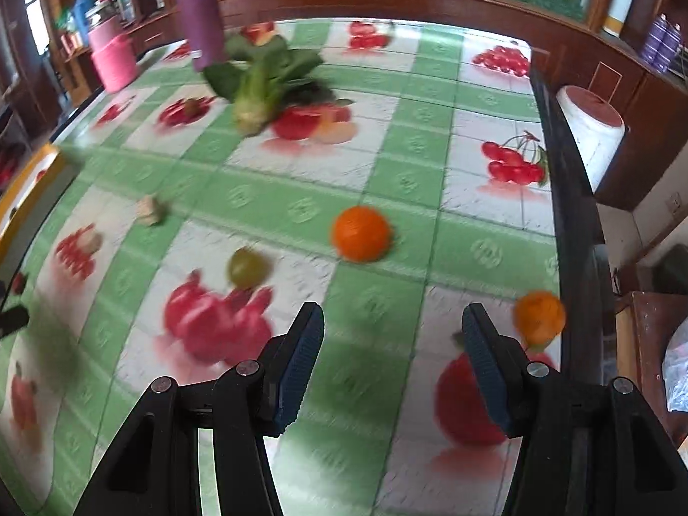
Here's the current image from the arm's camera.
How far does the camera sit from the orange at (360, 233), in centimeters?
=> That's 17.7cm.
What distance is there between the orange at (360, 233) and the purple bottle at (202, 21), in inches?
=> Just about 15.9in.
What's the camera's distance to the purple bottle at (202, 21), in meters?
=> Approximately 0.297m.
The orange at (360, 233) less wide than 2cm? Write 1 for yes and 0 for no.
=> 0
